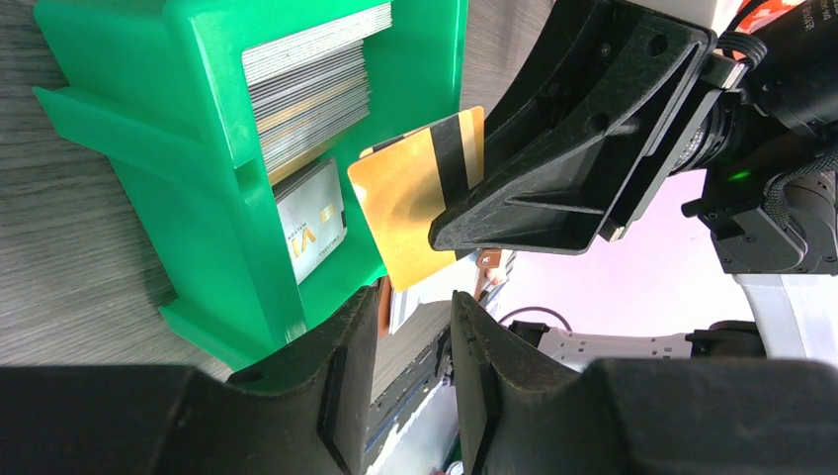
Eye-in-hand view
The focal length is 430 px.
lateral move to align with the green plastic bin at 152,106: 6 cm to the left.
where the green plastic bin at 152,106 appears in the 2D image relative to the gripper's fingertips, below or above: Above.
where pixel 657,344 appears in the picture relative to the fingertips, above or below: Below.
